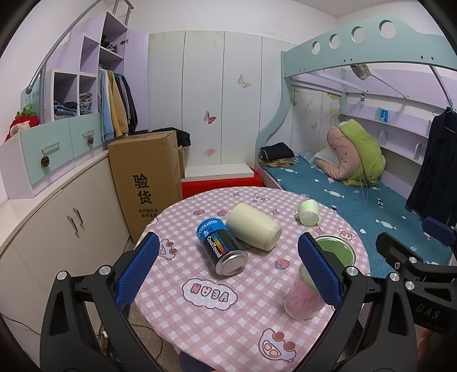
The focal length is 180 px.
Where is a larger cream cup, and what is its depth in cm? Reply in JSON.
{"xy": [253, 227], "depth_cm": 34.2}
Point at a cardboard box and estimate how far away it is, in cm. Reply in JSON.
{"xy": [146, 180], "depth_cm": 105.7}
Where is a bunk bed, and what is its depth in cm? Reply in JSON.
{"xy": [343, 186], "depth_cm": 127.2}
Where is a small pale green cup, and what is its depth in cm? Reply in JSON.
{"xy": [308, 212], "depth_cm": 41.0}
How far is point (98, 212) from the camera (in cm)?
81.8
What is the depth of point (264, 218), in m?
0.350
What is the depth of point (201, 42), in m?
1.286
